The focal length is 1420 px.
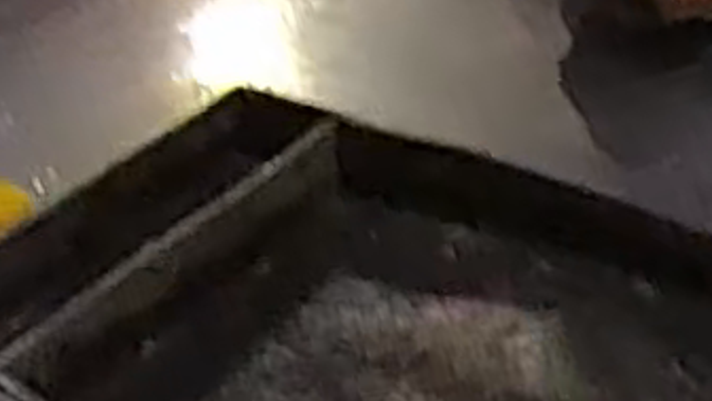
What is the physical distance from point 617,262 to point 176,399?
11.69 inches

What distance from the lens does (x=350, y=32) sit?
1294 mm

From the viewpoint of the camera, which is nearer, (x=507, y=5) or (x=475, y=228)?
(x=475, y=228)

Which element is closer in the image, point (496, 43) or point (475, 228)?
point (475, 228)

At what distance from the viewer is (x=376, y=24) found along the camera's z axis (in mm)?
1294

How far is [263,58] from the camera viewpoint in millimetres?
1250

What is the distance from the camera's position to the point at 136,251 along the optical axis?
0.87m

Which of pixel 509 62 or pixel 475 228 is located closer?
pixel 475 228

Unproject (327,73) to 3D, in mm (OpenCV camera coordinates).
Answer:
(-26, -114, 1269)

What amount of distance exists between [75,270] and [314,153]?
0.20 m

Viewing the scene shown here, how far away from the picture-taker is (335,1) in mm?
1307

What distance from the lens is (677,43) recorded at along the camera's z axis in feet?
4.11

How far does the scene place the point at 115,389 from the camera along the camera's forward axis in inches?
34.13

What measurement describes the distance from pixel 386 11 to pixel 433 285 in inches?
16.22

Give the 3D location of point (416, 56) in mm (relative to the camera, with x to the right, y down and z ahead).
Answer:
(54, -130, 1277)

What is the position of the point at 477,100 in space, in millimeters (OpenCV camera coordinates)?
(107, -88, 1254)

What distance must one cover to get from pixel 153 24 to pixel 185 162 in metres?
0.26

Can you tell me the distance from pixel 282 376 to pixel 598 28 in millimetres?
520

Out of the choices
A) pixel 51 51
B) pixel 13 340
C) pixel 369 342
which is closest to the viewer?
pixel 13 340

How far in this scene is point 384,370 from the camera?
88.8 cm

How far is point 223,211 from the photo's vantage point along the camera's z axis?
92.6 cm

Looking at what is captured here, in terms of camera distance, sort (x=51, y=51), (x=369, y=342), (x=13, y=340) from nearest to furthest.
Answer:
(x=13, y=340) → (x=369, y=342) → (x=51, y=51)

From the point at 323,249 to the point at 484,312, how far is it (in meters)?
0.12
